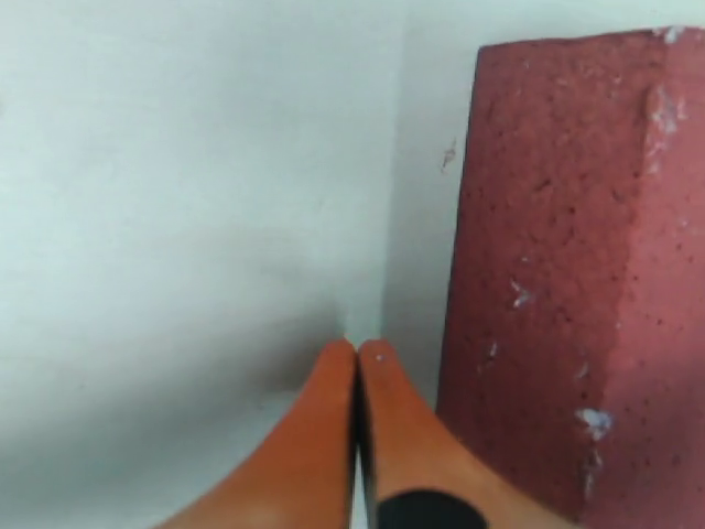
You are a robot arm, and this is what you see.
the surface at (223, 370) z-depth: 118 millimetres
closest between the surface at (286, 423) and the surface at (487, 260): The surface at (286, 423)
the surface at (507, 197) camera range: 122 millimetres
the surface at (537, 430) observed depth: 118 millimetres
distance from camera to the surface at (18, 353): 98 millimetres
lens-to-surface at (345, 378) distance: 97 millimetres
